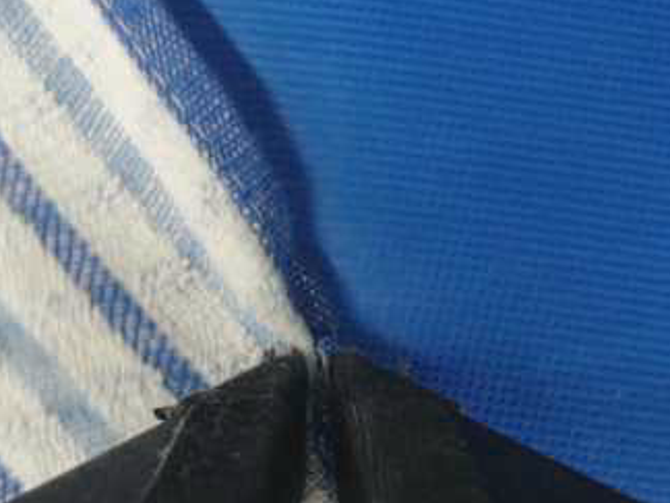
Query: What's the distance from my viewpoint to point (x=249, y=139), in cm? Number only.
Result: 17.3
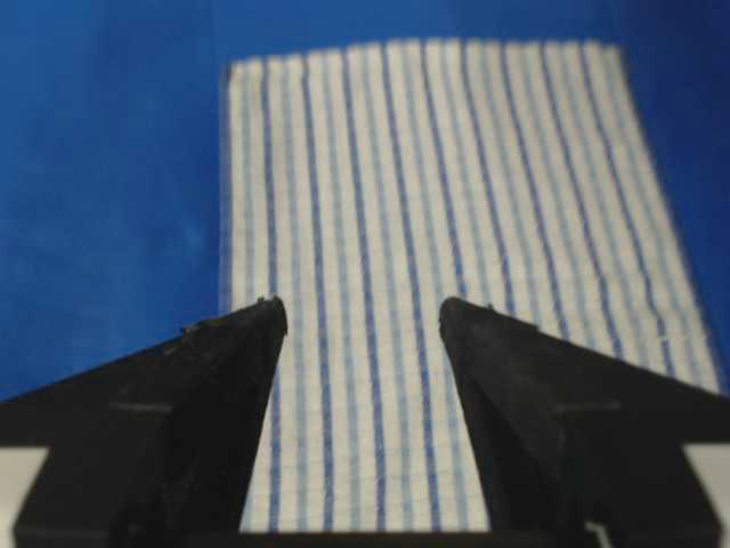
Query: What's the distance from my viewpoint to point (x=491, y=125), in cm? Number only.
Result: 47.1
